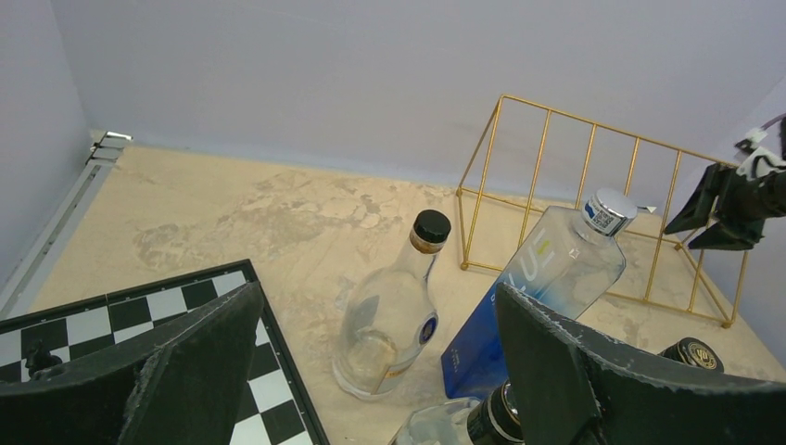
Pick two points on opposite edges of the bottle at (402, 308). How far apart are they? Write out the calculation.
Actual span ≈ 8.4 cm
Opposite edges: (362, 280), (434, 331)
Span in pixels = sqrt((434 - 362)^2 + (331 - 280)^2) = 88 px
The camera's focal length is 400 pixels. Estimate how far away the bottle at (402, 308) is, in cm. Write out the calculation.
Depth = focal length * actual span / span in pixels = 400 * 8.4 / 88 = 38.2 cm
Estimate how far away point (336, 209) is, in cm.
65.6
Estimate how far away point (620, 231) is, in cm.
29.8
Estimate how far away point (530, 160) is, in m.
0.81
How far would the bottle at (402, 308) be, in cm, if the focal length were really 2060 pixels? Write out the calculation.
Depth = focal length * actual span / span in pixels = 2060 * 8.4 / 88 = 196.6 cm
